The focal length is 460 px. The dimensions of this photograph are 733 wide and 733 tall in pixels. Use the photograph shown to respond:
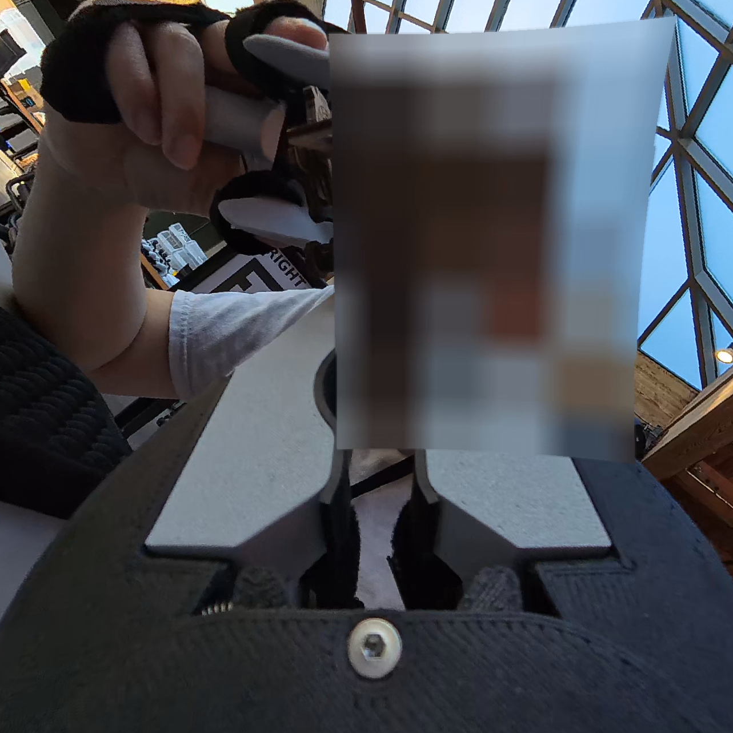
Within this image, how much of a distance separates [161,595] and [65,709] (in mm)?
14

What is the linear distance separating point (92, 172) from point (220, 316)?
0.153m

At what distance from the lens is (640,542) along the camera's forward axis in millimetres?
65

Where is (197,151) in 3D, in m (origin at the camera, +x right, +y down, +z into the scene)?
(-0.073, -0.094, 0.195)

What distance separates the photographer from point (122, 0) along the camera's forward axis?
177 millimetres

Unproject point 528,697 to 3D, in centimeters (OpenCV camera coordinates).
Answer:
(1.7, 3.3, 4.9)

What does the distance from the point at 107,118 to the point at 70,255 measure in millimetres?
105

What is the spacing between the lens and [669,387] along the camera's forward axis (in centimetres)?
466.4

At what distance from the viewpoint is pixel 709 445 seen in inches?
123.18

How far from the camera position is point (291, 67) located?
0.160 metres

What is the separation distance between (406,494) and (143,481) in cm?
30.2

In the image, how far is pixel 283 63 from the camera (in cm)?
15.9

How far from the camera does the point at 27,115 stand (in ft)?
11.380

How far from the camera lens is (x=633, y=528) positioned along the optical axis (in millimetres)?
67

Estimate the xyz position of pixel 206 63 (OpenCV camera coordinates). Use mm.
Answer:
(-68, -132, 191)

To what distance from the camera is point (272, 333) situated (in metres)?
0.374
